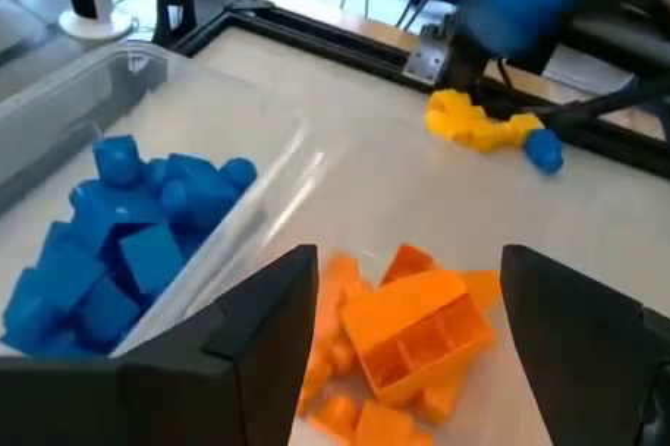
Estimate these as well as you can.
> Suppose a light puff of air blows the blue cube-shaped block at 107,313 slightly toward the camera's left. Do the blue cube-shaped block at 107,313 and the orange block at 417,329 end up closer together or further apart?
further apart
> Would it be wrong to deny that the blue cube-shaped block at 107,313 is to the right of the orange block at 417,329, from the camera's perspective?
no
